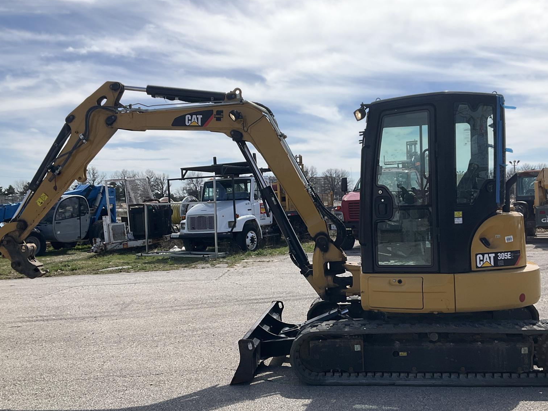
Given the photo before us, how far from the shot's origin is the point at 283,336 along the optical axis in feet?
20.2

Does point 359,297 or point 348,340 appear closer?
point 348,340

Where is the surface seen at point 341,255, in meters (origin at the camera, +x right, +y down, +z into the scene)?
(0.83, 0.62, 6.21)

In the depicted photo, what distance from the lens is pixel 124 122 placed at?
6.66m

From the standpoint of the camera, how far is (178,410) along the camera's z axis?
4729 mm

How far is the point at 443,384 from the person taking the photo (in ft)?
16.1

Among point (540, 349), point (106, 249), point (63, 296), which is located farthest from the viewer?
point (106, 249)

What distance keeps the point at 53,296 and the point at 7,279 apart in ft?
14.7

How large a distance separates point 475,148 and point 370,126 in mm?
1089

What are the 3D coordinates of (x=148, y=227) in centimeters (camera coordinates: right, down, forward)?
(-529, 95, 2186)

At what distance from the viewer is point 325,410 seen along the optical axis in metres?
4.57

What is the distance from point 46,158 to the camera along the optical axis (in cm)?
688

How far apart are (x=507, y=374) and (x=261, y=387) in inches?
97.7

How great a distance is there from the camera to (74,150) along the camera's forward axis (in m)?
6.77

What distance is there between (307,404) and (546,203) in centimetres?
1672

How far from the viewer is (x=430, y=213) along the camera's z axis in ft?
16.9

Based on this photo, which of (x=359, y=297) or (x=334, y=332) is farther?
(x=359, y=297)

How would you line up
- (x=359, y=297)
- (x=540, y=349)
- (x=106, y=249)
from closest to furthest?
(x=540, y=349) < (x=359, y=297) < (x=106, y=249)

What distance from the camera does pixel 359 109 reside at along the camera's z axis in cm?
543

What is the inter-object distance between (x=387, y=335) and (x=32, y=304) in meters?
8.01

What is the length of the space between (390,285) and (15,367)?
15.1 feet

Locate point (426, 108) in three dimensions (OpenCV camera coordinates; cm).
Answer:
(156, -98, 516)

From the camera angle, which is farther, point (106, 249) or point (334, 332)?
point (106, 249)
